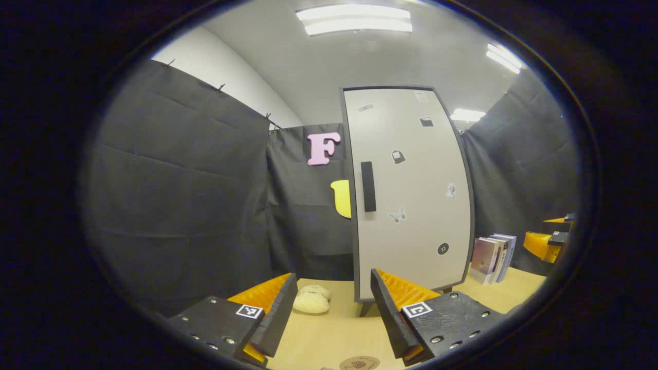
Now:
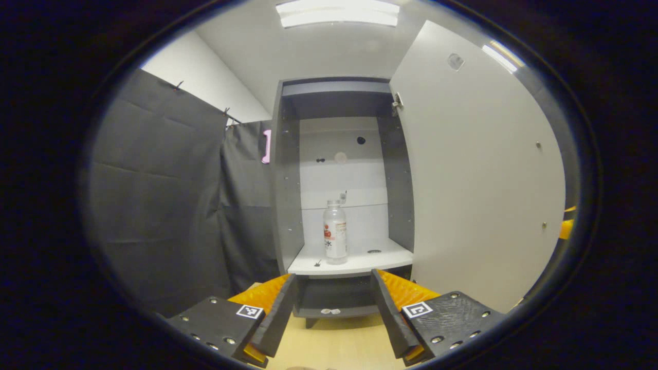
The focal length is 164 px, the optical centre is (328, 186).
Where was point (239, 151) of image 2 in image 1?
[284, 154]
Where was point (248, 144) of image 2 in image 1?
[292, 147]
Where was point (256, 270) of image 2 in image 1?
[301, 267]
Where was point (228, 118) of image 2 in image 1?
[270, 123]
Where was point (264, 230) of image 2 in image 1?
[312, 226]
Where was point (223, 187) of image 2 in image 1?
[270, 187]
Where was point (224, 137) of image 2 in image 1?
[268, 141]
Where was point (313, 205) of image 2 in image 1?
hidden
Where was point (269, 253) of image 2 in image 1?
[317, 250]
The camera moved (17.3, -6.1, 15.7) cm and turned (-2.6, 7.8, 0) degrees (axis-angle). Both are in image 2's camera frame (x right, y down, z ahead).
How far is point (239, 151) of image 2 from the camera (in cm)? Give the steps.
Same point in image 1: (284, 154)
Lens distortion: too large to triangulate
Depth ≈ 131.2 cm
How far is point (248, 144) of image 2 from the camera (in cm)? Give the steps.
Same point in image 1: (292, 147)
Lens distortion: too large to triangulate
Depth ≈ 135.4 cm
